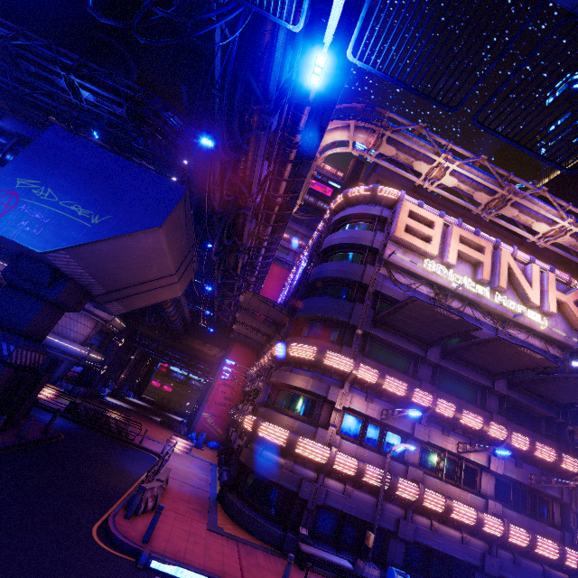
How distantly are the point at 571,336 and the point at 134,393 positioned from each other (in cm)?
6590

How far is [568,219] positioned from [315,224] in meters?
42.2

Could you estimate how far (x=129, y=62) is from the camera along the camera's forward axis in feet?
153

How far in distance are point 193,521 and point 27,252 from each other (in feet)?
46.8

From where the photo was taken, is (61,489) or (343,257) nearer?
(61,489)

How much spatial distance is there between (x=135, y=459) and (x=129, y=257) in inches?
508

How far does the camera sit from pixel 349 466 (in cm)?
1427

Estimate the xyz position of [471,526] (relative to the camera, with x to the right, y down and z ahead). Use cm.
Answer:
(939, 1218, 1484)

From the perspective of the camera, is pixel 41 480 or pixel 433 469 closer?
pixel 41 480

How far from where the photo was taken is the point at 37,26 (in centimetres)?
4091

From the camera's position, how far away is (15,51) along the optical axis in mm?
21531

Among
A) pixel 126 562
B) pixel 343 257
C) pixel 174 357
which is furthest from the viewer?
pixel 174 357

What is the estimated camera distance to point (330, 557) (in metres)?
12.5

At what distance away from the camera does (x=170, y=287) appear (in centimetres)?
2088

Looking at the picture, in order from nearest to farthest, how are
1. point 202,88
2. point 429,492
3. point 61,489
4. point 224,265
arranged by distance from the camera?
point 61,489 → point 429,492 → point 202,88 → point 224,265

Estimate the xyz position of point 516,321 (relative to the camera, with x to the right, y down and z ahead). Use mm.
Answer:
(15756, 2287, 20047)

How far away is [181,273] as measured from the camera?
67.7 feet

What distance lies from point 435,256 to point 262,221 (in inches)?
503

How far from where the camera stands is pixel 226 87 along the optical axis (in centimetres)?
805

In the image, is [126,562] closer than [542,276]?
Yes

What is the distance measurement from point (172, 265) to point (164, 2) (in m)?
61.1

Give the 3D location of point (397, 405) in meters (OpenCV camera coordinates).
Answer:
(6.36, 6.78, 16.89)

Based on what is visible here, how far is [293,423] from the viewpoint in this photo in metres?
15.6
